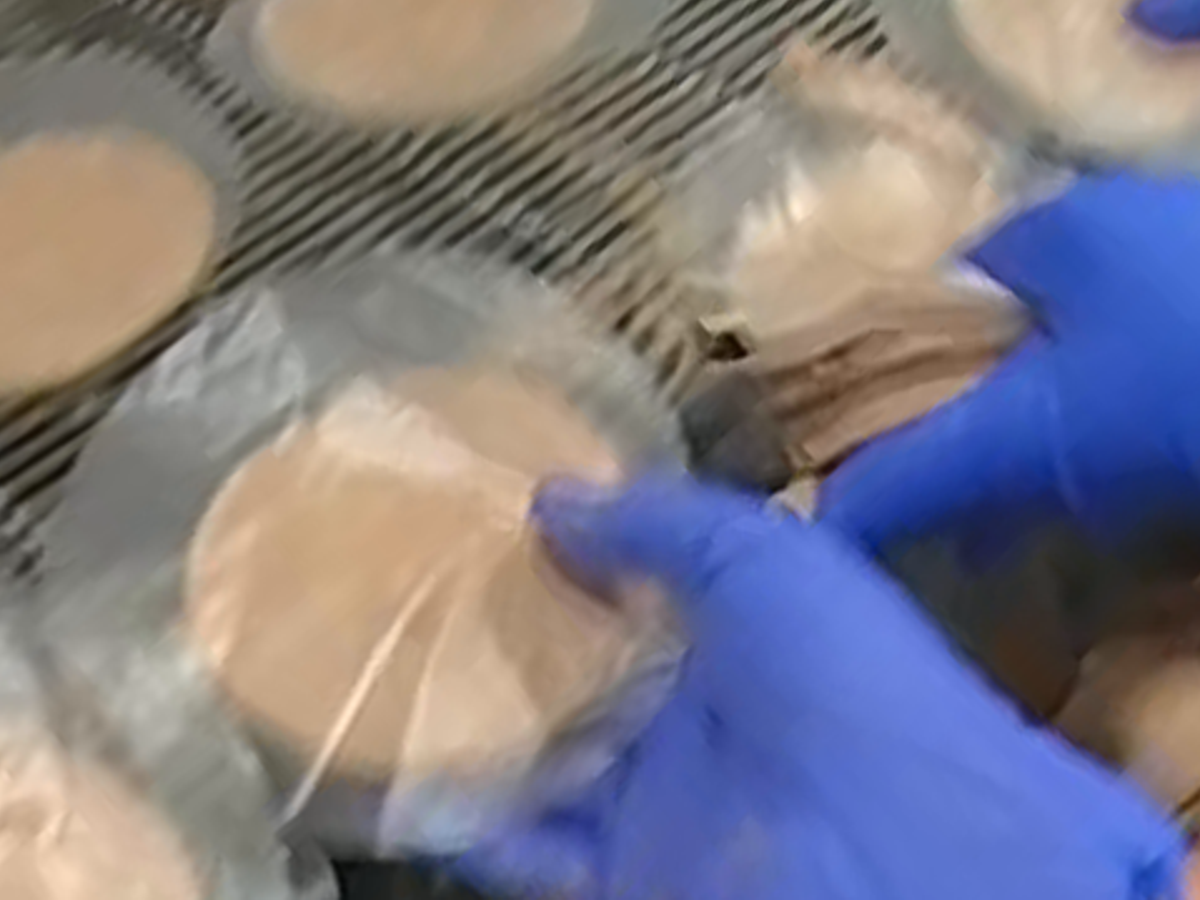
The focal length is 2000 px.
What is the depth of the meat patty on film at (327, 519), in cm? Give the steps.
Endpoints: (208, 317), (606, 763)
Physical size ≈ 11.8 cm
Size in the image = √((606 - 208)² + (763 - 317)²) = 598 px
Distance from the camera = focal length · physical size / size in the image = 2000 · 11.8 / 598 = 39.5 cm
